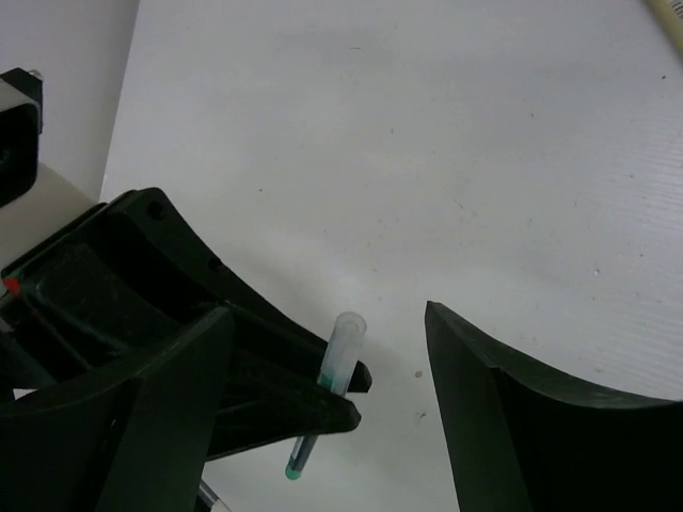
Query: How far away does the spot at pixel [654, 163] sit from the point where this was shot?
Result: 21.1cm
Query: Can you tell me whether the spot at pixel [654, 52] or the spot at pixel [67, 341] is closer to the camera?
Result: The spot at pixel [67, 341]
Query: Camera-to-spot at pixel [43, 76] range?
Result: 54.0cm
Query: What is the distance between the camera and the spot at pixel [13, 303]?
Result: 13.6cm
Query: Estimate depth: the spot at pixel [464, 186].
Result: 27.1cm
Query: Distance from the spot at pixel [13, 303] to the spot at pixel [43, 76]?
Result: 55.2cm
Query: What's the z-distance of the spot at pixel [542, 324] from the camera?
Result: 23.9cm
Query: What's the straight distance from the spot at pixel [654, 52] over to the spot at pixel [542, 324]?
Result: 15.2cm
